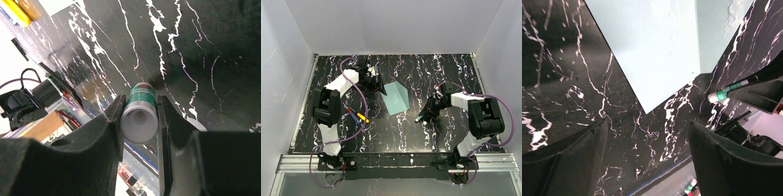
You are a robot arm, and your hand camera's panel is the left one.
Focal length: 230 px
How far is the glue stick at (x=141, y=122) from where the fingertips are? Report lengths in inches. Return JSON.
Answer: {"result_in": 1.3}
